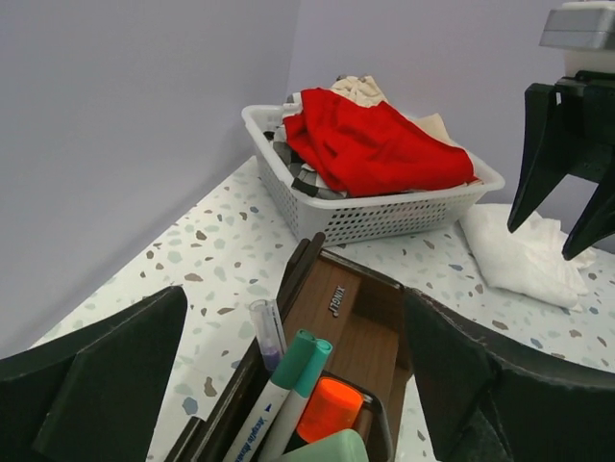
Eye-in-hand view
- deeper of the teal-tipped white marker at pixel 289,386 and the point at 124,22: The point at 124,22.
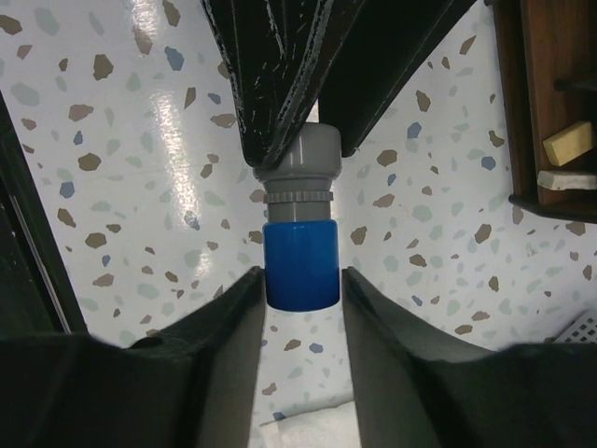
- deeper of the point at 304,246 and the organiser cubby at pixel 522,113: The organiser cubby at pixel 522,113.
